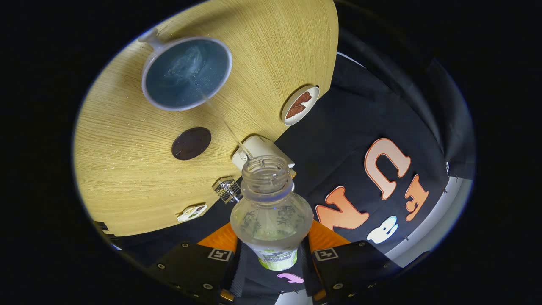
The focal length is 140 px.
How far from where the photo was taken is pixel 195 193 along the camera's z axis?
55.2 centimetres

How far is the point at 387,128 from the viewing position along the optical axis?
0.593 meters

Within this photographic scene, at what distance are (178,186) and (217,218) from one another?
0.458 metres

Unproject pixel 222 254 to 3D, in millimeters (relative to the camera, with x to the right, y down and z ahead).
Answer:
(-34, 71, 63)

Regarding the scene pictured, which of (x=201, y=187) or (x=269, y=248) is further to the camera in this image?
(x=201, y=187)

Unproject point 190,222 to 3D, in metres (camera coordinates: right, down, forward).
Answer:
(-0.594, 0.519, 0.748)

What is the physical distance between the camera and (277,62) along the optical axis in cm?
23.6

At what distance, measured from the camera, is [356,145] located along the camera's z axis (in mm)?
624

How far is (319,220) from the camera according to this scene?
0.607 metres

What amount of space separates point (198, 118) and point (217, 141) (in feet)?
0.430

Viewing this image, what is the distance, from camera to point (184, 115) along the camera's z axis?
20.0 cm

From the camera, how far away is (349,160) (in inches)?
24.45

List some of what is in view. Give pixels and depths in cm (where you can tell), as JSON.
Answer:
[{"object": "dark round coaster", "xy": [191, 143], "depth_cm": 27.7}, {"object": "small white dish", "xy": [192, 212]}, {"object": "wooden table", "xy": [127, 161]}, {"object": "clear plastic bottle", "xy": [271, 216]}, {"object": "translucent cup", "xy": [186, 73], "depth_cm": 11.4}, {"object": "white box", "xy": [262, 151], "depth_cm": 41.2}]

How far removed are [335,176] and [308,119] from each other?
360mm

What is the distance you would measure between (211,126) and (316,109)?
1.900ft

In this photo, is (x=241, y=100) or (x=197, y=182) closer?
(x=241, y=100)

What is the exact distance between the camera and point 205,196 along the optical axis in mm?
667

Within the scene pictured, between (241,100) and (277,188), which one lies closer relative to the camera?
(277,188)
